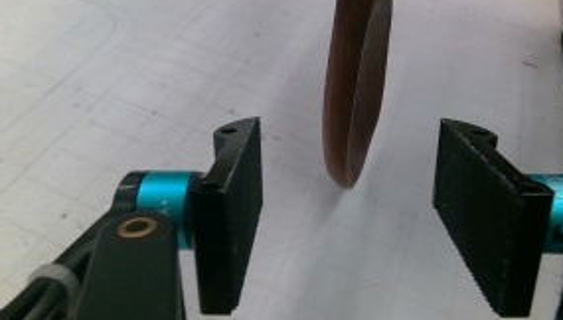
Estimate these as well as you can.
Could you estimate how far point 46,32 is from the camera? 26.3 cm
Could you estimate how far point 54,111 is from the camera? 22.7 cm
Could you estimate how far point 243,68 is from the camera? 25.8 cm
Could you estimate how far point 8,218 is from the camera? 19.1 cm
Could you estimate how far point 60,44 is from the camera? 25.8 cm
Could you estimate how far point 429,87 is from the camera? 26.2 cm
